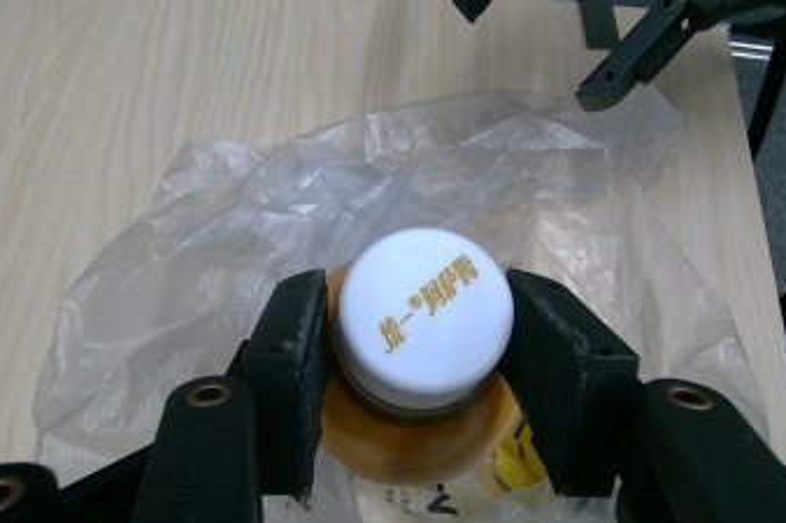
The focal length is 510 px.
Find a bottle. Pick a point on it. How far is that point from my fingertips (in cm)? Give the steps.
Where the fingertips would meet: at (415, 312), depth ≈ 11.4 cm
Bottle: at (422, 412), depth ≈ 9.4 cm
Ahead = object depth − fingertip depth = 9.4 − 11.4 = -2.0 cm
Right of the fingertips ≈ 0.0 cm
Down from the fingertips ≈ 1.7 cm
Total distance = √(ahead² + right² + down²) = √((-2.0)² + 0.0² + 1.7²) = 2.6 cm
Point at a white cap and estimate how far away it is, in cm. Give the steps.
Location: (424, 307)
Edges: (425, 228), (425, 410)
Apparent span = 410 − 228 = 182 px
True span ≈ 3.3 cm
Depth = focal length × true span ÷ apparent span = 510 × 3.3 ÷ 182 = 9.2 cm
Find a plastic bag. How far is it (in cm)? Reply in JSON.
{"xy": [517, 170], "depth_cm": 25.6}
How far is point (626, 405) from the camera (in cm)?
7.3
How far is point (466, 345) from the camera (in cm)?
8.7
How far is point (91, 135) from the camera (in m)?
0.292
